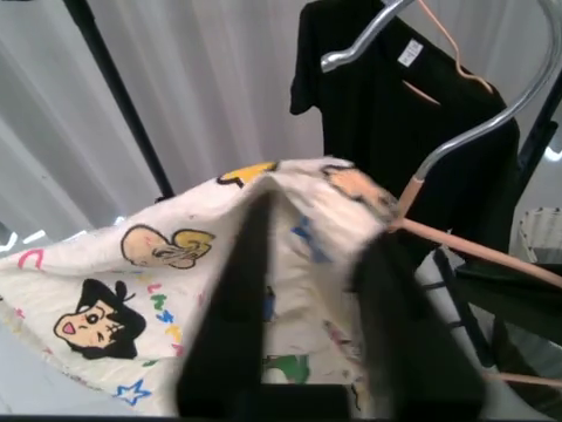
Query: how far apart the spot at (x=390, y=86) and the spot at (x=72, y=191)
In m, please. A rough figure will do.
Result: Roughly 1.31 m.
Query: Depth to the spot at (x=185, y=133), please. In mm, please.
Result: Estimated at 1343 mm.
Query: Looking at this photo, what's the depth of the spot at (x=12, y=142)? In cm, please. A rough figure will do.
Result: Somewhere near 125 cm.
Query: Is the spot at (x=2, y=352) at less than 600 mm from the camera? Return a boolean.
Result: False
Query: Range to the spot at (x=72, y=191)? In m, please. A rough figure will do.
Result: The camera is 1.46 m from the spot at (x=72, y=191).
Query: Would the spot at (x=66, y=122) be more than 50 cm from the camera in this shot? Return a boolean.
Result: True
